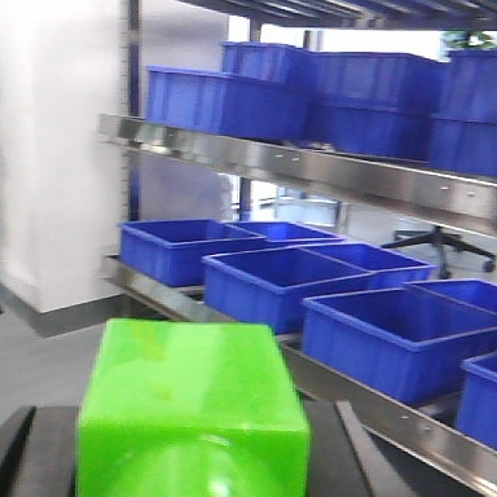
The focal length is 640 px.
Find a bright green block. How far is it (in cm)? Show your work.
Location: (190, 396)
Endpoints: (76, 460), (307, 462)
Size in pixels = √((307 − 76)² + (462 − 460)²) = 231 px
Physical size ≈ 3.1 cm
Depth = focal length × physical size ÷ size in pixels = 640 × 3.1 ÷ 231 = 8.6 cm
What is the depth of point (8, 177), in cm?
245.7
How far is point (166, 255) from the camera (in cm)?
213.9
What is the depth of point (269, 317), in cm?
178.3
